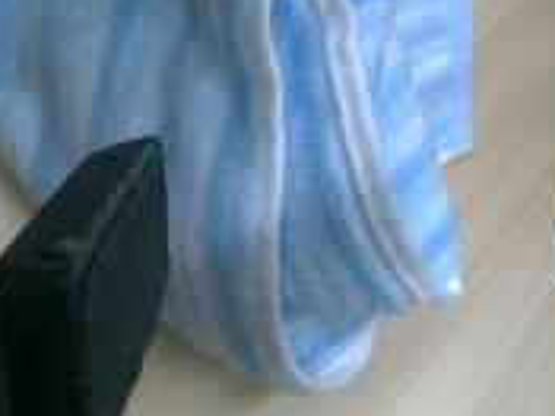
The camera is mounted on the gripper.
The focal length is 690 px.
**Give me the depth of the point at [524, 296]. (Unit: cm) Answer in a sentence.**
The estimated depth of the point at [524, 296] from the camera is 23.8 cm.

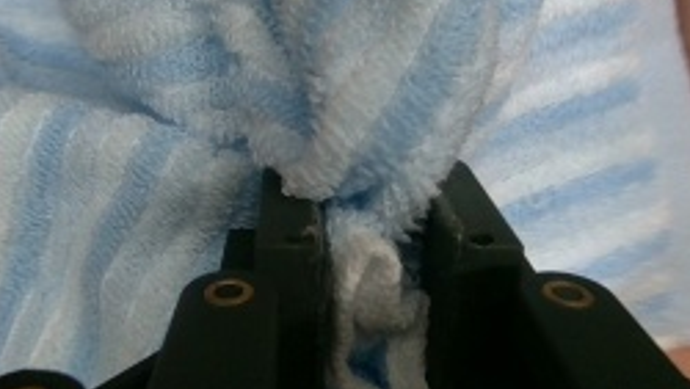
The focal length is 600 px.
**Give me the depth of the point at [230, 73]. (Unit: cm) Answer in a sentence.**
The estimated depth of the point at [230, 73] from the camera is 10.3 cm.

